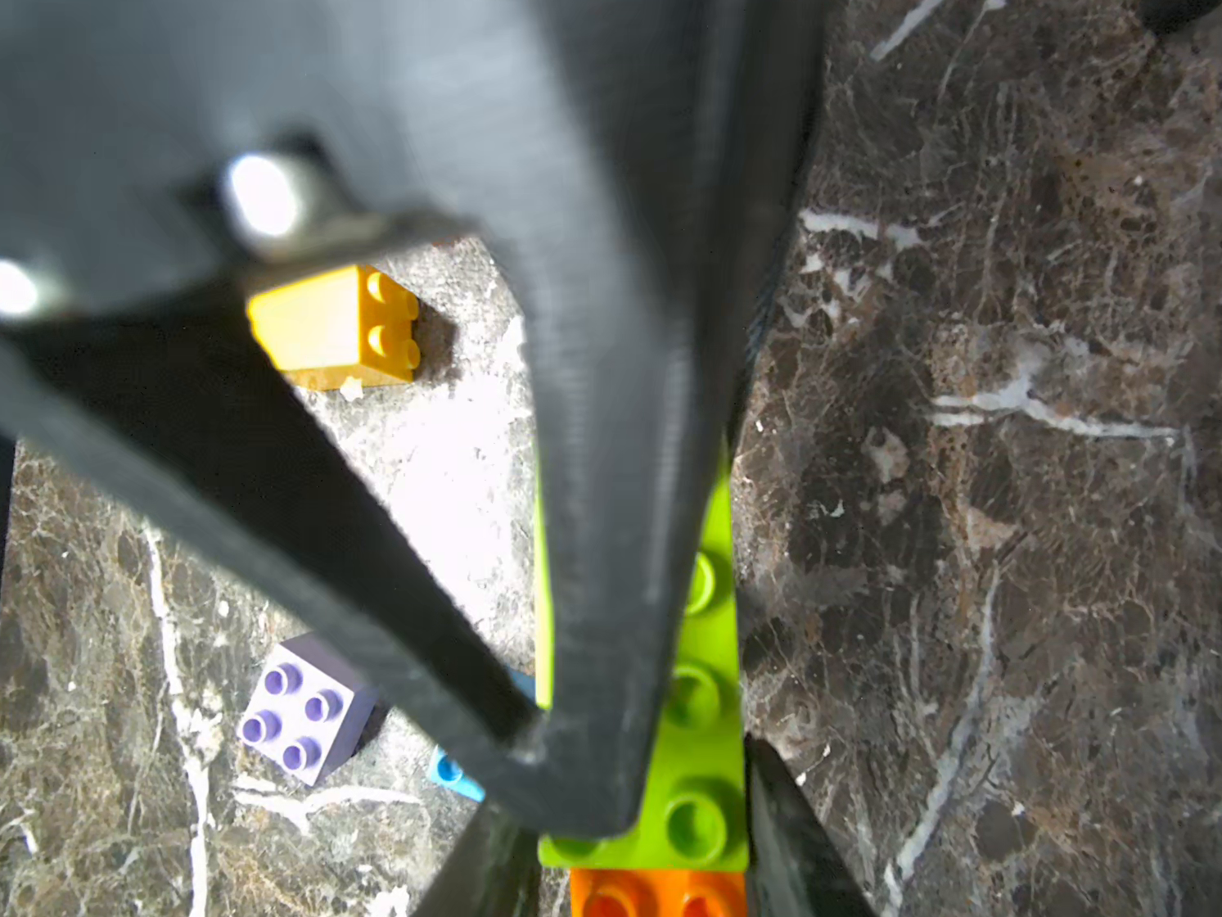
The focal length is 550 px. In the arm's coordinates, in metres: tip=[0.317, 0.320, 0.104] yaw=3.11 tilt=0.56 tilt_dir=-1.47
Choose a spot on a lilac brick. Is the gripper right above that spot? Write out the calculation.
Lilac brick: at (310, 704)
Spot straight below the gripper: (636, 769)
Gap right in the image ≈ -0.110 m
Gap up in the image ≈ -0.017 m (measured in the arm's xy plane; from this camera angle, the point appears above the landing spot)
Image right, in the arm's axes = (cos(yaw), sin(yaw)) = (cos(3.11), sin(3.11)) = (-1.000, 0.032)
Image up, in the arm's axes = (-sin(yaw), cos(yaw)) = (-0.032, -1.000)
Move = gap right × image right + gap up × image up = -0.110 × (-1.000, 0.032) + (-0.017) × (-0.032, -1.000) = (0.111, 0.013) m
New position = tip + move = (0.317, 0.320) + (0.111, 0.013) = (0.428, 0.333) m
Length of the move = √(0.111² + 0.013²) = 0.112 m
Lined up (within 0.02 m)? 0.112 ≥ 0.02, so no
